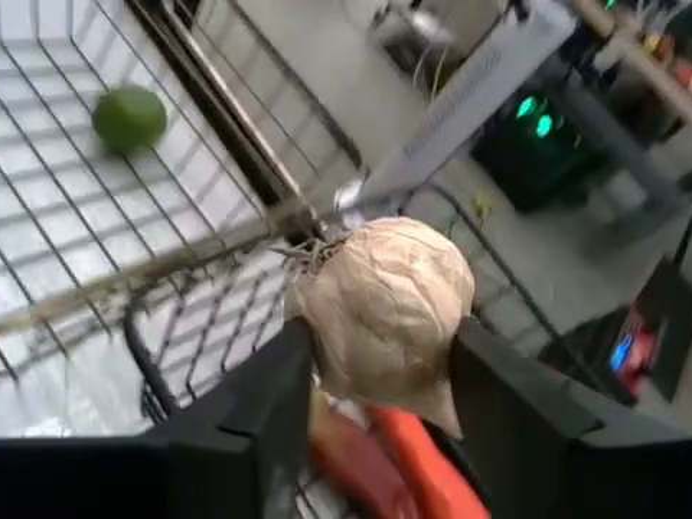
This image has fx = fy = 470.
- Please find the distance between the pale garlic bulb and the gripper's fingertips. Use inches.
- About 0.5 in.
